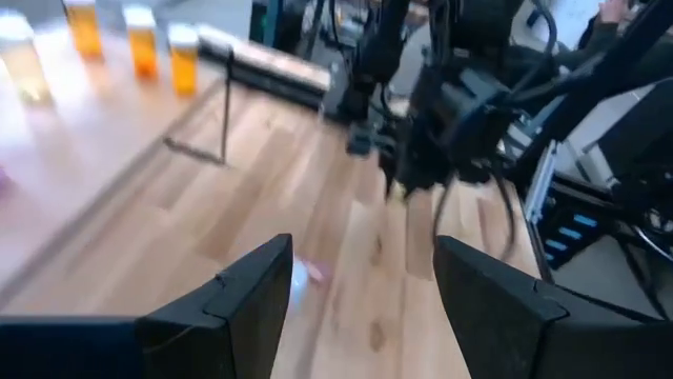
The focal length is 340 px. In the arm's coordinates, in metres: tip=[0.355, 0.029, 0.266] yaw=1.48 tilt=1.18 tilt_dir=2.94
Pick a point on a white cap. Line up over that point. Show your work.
White cap: pixel (183, 36)
Spot straight below the gripper: below the picture
Error right in the picture ≈ -0.148 m
Error up in the picture ≈ 0.274 m
Picture right, in the arm's axes = (cos(yaw), sin(yaw)) = (cos(1.48), sin(1.48)) = (0.091, 0.996)
Picture up, in the arm's axes = (-sin(yaw), cos(yaw)) = (-0.996, 0.091)
Move = error right × picture right + error up × picture up = -0.148 × (0.091, 0.996) + 0.274 × (-0.996, 0.091) = (-0.286, -0.122) m
New position = tip + move = (0.355, 0.029) + (-0.286, -0.122) = (0.069, -0.093) m
Length of the move = √((-0.286)² + (-0.122)²) = 0.311 m
Lined up before the move (within 0.02 m)? 0.311 ≥ 0.02, so no
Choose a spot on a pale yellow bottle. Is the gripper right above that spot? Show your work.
Pale yellow bottle: pixel (19, 57)
Spot straight below the gripper: below the picture
Error right in the picture ≈ -0.257 m
Error up in the picture ≈ 0.210 m
Picture right, in the arm's axes = (cos(yaw), sin(yaw)) = (cos(1.48), sin(1.48)) = (0.091, 0.996)
Picture up, in the arm's axes = (-sin(yaw), cos(yaw)) = (-0.996, 0.091)
Move = error right × picture right + error up × picture up = -0.257 × (0.091, 0.996) + 0.210 × (-0.996, 0.091) = (-0.233, -0.237) m
New position = tip + move = (0.355, 0.029) + (-0.233, -0.237) = (0.122, -0.208) m
Length of the move = √((-0.233)² + (-0.237)²) = 0.332 m
Lined up (within 0.02 m)? 0.332 ≥ 0.02, so no
